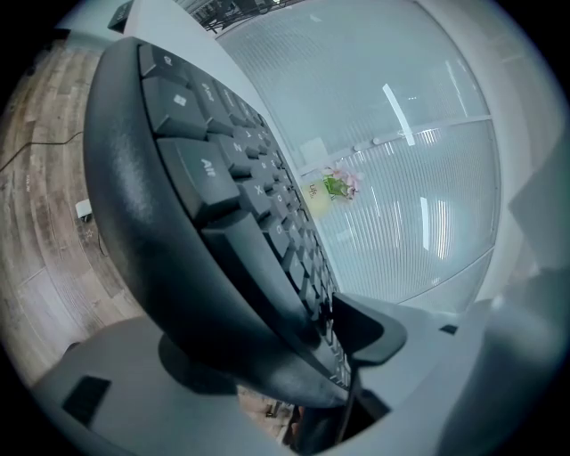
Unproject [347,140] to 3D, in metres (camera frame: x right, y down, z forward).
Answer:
(0.272, -0.394, 0.492)

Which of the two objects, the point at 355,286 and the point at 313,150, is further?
the point at 355,286

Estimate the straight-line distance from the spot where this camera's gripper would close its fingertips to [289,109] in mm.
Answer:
695

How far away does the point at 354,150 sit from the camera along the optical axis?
499 mm

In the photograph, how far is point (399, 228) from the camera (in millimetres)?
588

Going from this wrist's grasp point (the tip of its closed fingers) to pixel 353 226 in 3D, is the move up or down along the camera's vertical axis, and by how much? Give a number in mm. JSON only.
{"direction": "up", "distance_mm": 71}

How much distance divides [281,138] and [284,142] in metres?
0.020

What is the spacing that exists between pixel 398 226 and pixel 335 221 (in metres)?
0.353

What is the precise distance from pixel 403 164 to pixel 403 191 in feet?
0.440

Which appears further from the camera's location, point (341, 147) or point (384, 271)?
point (384, 271)

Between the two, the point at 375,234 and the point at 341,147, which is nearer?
the point at 341,147

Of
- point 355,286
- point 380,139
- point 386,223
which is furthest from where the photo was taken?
point 355,286

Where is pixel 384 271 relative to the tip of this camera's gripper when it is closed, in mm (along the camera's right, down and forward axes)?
(594, 199, 583)

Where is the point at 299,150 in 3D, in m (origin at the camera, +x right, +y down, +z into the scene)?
(0.063, -0.356, 0.550)

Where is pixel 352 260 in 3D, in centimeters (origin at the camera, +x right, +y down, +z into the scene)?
(38.0, 17.4, 70.9)

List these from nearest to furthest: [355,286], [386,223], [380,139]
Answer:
[380,139] < [386,223] < [355,286]

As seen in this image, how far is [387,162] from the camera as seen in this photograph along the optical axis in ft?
1.606

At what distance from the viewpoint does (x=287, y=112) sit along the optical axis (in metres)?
0.483

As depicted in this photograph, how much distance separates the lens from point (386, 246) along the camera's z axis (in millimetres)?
637

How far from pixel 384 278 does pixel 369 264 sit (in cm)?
17.0

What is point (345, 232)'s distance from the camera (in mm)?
660

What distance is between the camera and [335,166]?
0.353 m

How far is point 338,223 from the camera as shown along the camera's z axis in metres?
0.647

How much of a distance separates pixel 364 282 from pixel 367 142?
78.3cm

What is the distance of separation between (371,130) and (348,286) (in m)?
0.869

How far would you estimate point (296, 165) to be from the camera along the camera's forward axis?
577 millimetres
